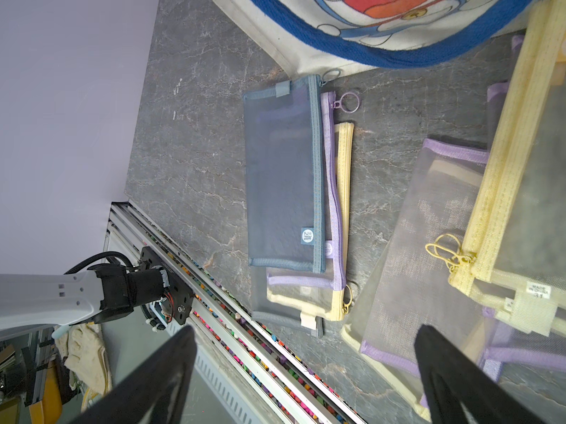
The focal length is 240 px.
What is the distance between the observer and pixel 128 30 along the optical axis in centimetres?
55.5

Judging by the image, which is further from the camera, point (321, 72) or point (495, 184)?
point (321, 72)

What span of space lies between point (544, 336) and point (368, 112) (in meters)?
0.248

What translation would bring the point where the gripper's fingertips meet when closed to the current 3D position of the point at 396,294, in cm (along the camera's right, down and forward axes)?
(11.4, 3.5, 15.4)

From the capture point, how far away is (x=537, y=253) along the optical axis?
15.9 centimetres

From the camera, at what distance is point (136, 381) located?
0.244ft

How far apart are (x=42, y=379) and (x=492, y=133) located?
1.558m

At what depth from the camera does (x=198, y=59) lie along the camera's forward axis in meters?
0.466

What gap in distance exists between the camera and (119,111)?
61.1 centimetres

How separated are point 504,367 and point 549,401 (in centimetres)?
3.3

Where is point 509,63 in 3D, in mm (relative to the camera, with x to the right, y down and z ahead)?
(202, -123, 190)

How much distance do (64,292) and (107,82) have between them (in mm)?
444

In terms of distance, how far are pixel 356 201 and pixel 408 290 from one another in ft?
0.347

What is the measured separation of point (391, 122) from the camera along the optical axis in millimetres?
252

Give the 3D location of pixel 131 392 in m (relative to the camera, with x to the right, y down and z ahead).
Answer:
(-0.042, 0.047, 0.072)

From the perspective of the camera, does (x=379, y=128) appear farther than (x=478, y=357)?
Yes

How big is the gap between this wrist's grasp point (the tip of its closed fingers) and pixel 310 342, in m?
0.254

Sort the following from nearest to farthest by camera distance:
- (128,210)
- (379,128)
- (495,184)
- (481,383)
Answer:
(481,383), (495,184), (379,128), (128,210)

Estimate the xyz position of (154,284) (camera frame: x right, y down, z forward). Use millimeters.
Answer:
(-247, 131, 490)

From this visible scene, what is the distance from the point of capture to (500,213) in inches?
6.81

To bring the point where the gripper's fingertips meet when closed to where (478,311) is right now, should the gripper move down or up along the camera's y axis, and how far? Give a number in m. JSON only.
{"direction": "down", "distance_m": 0.036}

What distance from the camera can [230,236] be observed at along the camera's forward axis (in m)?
0.412

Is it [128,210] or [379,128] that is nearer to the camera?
[379,128]

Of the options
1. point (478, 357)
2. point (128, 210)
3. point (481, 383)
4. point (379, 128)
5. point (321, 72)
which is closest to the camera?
point (481, 383)

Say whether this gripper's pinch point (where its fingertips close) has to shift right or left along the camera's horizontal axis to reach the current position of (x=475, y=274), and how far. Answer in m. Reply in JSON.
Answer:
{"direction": "right", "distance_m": 0.146}

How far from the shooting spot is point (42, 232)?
63.0 cm

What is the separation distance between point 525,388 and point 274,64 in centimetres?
44.3
